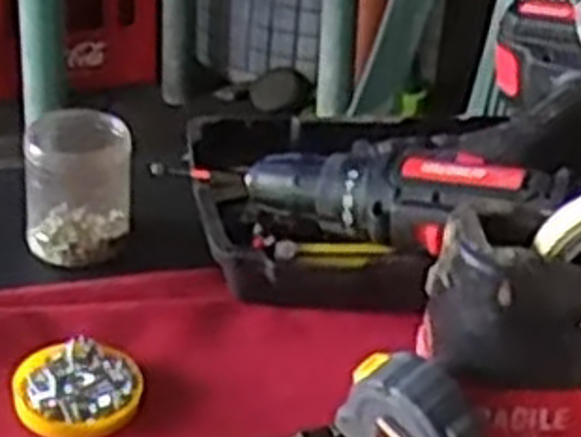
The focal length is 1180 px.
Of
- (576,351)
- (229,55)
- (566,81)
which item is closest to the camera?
(576,351)

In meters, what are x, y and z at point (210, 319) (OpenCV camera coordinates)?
(-0.043, 0.055, 0.643)

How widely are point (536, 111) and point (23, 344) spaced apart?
12.56 inches

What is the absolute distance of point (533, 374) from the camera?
535 millimetres

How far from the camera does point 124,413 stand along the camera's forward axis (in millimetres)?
565

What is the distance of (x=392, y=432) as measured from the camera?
0.52 metres

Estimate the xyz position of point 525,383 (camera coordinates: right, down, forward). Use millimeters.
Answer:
(107, 75, 538)

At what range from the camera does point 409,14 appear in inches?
65.30

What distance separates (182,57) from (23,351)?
2.12 meters

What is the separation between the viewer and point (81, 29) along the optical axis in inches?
99.06

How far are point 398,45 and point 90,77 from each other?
107.4 cm

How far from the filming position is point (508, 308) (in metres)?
0.52

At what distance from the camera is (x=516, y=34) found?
2.377ft

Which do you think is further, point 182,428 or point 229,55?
point 229,55

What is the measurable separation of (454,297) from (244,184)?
20.3 cm

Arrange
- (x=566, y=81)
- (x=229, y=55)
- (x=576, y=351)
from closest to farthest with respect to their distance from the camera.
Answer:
(x=576, y=351) < (x=566, y=81) < (x=229, y=55)

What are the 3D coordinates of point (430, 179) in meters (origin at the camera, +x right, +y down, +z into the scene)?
(0.074, -0.021, 0.623)

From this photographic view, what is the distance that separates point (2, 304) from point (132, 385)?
0.308 ft

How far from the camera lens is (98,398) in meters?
0.57

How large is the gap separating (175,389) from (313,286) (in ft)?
0.32

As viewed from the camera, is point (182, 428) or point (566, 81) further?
point (566, 81)

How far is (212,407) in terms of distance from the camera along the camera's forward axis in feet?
1.92
